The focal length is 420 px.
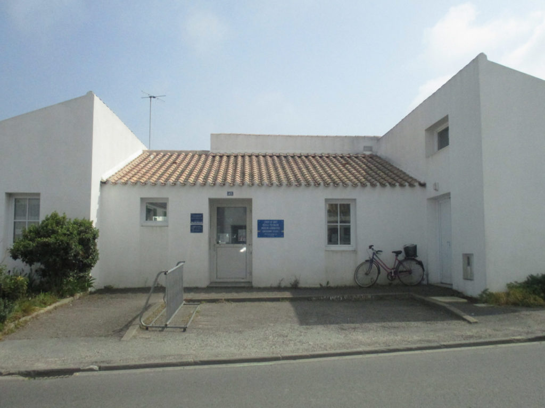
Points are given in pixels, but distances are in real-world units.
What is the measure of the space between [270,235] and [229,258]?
1581mm

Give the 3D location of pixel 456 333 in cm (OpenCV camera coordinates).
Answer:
(322, 228, 743)

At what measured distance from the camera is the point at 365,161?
51.4 feet

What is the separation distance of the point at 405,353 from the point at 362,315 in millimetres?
2451

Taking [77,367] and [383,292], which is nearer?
[77,367]

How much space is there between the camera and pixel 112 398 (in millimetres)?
4812

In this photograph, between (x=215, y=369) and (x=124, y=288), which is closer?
(x=215, y=369)

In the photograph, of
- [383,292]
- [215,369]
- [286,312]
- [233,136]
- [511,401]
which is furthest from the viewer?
[233,136]

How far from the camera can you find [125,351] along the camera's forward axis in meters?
6.67

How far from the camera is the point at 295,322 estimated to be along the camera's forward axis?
27.8 feet

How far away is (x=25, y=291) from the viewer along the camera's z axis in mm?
8930

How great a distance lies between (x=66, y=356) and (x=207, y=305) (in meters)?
3.92

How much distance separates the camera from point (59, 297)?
10.1 metres

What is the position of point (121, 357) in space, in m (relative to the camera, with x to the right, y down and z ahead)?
(-2.29, 2.32, 6.42)

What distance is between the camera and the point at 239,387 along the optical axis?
5.13 m

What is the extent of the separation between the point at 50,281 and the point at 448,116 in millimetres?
10943

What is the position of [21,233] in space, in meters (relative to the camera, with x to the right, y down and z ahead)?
(-6.62, 0.78, 11.20)

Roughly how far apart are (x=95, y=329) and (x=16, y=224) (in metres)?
5.38

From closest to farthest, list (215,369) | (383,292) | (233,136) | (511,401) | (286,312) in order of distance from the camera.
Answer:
(511,401) → (215,369) → (286,312) → (383,292) → (233,136)

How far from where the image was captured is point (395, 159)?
15.4 m

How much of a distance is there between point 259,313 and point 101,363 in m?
3.83

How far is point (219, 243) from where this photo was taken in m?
12.9

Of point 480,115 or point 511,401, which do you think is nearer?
point 511,401
